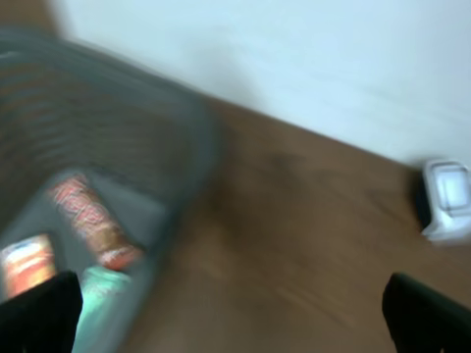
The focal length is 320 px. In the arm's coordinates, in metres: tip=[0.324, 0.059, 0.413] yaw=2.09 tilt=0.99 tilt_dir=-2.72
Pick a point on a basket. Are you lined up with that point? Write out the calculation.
Basket: at (36, 111)
Spot straight below the gripper: (187, 346)
Gap right in the image ≈ -0.207 m
Gap up in the image ≈ 0.245 m
Image right, in the arm's axes = (cos(yaw), sin(yaw)) = (cos(2.09), sin(2.09)) = (-0.496, 0.868)
Image up, in the arm's axes = (-sin(yaw), cos(yaw)) = (-0.868, -0.496)
Move = gap right × image right + gap up × image up = -0.207 × (-0.496, 0.868) + 0.245 × (-0.868, -0.496) = (-0.110, -0.301) m
Target = tip + move = (0.324, 0.059) + (-0.110, -0.301) = (0.214, -0.242) m
Distance to move = √((-0.110)² + (-0.301)²) = 0.320 m
Lined up (within 0.02 m)? 0.320 ≥ 0.02, so no
